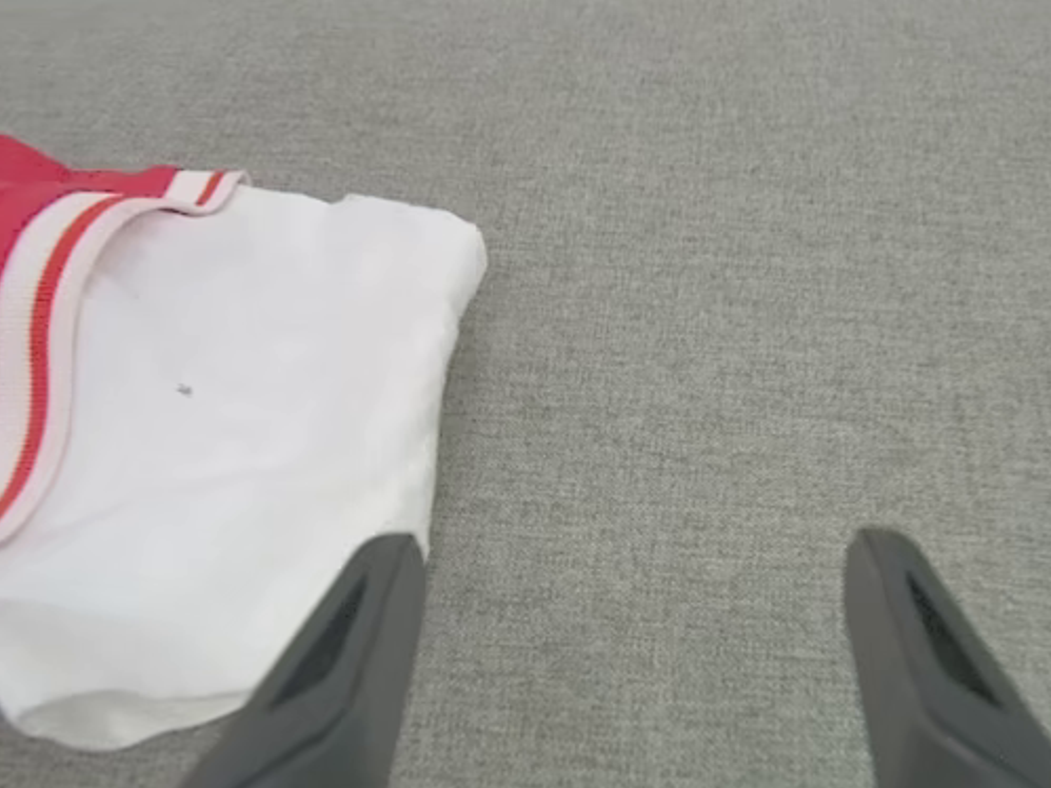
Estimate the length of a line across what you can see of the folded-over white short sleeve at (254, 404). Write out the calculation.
True size ≈ 12.3 cm
Edges: (16, 725), (403, 205)
Apparent size = √((403 - 16)² + (725 - 205)²) = 648 px
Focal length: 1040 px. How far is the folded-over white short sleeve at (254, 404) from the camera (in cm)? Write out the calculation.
Distance from the camera = focal length × true size / apparent size = 1040 × 12.3 / 648 = 19.7 cm
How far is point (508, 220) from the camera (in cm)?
25.9
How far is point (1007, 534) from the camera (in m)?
0.200
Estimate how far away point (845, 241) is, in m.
0.250
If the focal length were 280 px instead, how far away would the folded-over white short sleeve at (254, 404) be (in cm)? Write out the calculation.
Distance from the camera = focal length × true size / apparent size = 280 × 12.3 / 648 = 5.3 cm
